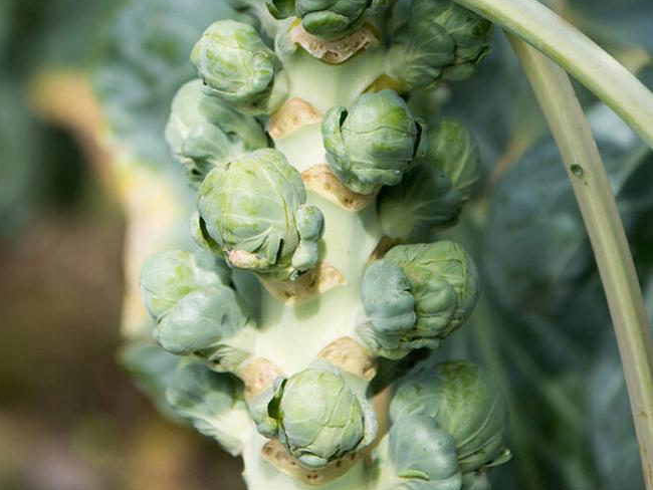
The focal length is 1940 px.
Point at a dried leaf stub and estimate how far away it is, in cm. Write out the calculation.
Position in the image: (302, 472)
Opposite edges: (263, 457), (345, 472)
Span in the image = √((345 − 263)² + (472 − 457)²) = 83 px
Actual span ≈ 2.1 cm
Distance = focal length × actual span / span in the image = 1940 × 2.1 / 83 = 49.1 cm
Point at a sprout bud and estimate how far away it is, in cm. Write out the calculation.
Position in the image: (259, 216)
Opposite edges: (213, 169), (311, 268)
Span in the image = √((311 − 213)² + (268 − 169)²) = 139 px
Actual span ≈ 3.4 cm
Distance = focal length × actual span / span in the image = 1940 × 3.4 / 139 = 47.5 cm
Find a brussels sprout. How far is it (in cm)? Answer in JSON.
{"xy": [444, 437], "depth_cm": 48.0}
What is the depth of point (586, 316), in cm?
67.9
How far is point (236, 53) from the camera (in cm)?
49.1
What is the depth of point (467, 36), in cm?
48.8
